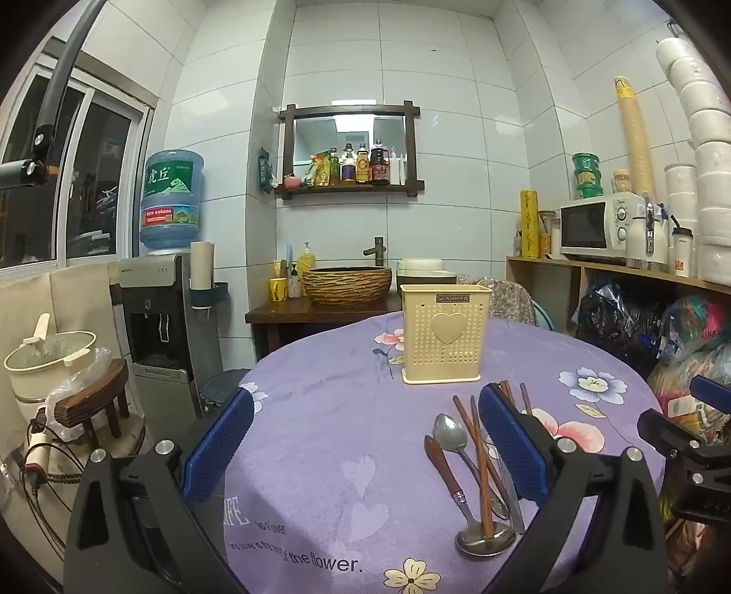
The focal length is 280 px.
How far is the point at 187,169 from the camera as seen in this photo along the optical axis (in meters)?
0.788

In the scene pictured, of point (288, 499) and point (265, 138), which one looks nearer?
point (288, 499)

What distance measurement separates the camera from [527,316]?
1.026 meters

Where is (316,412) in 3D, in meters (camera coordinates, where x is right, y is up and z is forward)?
(-0.068, -0.144, 0.360)

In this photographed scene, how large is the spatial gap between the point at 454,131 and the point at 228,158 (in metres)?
1.193

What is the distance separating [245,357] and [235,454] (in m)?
0.929

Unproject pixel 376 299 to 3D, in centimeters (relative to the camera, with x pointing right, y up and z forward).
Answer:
(3.8, 3.1, 111.9)

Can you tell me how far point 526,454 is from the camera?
0.066 metres

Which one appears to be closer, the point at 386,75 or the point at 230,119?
the point at 230,119

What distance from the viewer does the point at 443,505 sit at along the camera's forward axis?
197 millimetres

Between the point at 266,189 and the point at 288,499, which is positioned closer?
the point at 288,499

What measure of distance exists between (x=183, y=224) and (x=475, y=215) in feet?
4.614

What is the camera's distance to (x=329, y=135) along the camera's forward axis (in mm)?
1321

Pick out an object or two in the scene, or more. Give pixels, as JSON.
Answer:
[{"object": "water dispenser", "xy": [160, 315]}, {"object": "microwave", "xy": [602, 224]}]

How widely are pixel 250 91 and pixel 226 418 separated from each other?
1.357 m

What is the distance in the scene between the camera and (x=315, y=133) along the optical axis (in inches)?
51.81

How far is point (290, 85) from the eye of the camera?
123.9cm

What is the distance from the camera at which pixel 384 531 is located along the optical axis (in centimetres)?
17.3
